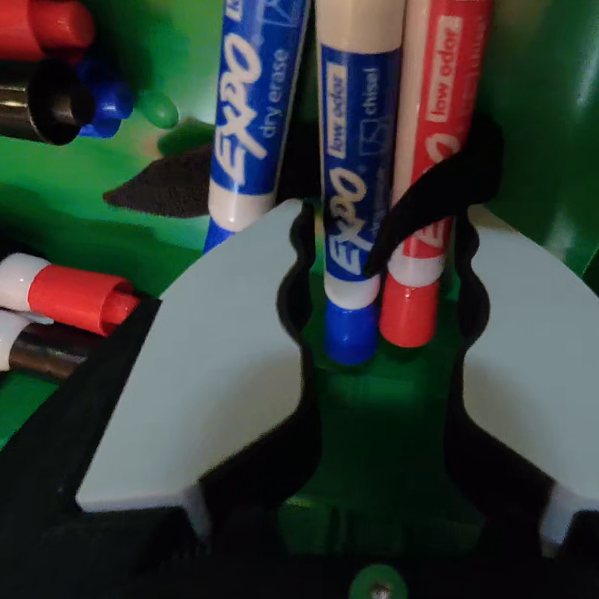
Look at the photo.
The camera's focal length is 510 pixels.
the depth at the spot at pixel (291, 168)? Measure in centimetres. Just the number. 13.5
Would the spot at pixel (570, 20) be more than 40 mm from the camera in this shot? yep
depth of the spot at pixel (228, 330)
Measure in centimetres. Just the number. 9.1
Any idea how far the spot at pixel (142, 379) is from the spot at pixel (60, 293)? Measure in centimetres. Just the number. 9.5
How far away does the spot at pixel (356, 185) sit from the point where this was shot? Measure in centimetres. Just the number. 12.0
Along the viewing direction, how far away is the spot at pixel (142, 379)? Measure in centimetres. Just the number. 8.5
